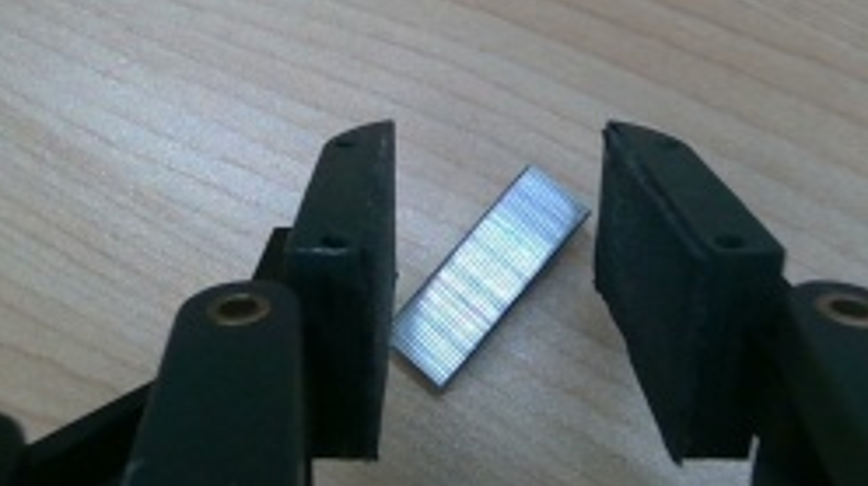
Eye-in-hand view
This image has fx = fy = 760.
Operator: What length does the staple strip have, in m?
Robot: 0.035 m.
Operator: What would you say the width of the staple strip is, in m?
Robot: 0.013 m.
Operator: Find the distance between the staple strip and the camera. (in m)
Robot: 0.115 m.
